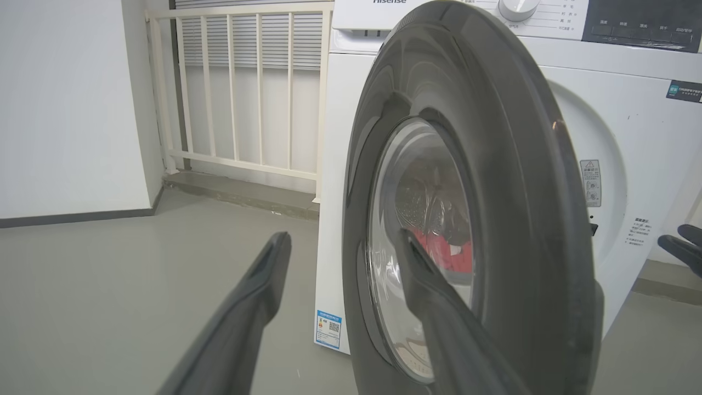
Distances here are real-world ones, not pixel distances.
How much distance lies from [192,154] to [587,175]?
194.6cm

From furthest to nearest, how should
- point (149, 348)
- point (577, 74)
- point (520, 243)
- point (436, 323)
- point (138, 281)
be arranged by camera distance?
point (138, 281) → point (149, 348) → point (577, 74) → point (520, 243) → point (436, 323)

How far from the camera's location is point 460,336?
6.4 cm

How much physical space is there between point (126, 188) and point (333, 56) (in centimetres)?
140.7

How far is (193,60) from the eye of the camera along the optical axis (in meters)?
1.488

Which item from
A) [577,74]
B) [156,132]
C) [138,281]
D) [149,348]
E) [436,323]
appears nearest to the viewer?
[436,323]

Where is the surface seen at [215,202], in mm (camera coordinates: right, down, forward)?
(-826, -53, 1630)

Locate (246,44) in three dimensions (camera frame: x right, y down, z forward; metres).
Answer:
(-0.539, -0.857, 1.362)

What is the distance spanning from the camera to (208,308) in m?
0.824

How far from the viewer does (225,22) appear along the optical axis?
4.397 feet

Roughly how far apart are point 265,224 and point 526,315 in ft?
4.582

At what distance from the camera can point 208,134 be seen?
165.6 cm

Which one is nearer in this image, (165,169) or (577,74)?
(577,74)

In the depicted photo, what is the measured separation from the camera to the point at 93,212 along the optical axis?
4.216 ft

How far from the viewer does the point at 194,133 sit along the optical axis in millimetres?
1691

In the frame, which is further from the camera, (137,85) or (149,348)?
(137,85)

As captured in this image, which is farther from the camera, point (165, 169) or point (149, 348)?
point (165, 169)

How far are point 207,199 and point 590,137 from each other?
5.826 feet

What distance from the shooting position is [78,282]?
862 mm

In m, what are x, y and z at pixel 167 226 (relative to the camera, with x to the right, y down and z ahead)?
(-0.889, 0.078, 1.287)

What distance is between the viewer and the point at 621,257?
42.6 cm

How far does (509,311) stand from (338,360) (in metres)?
0.674

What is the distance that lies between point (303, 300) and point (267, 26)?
4.244 feet
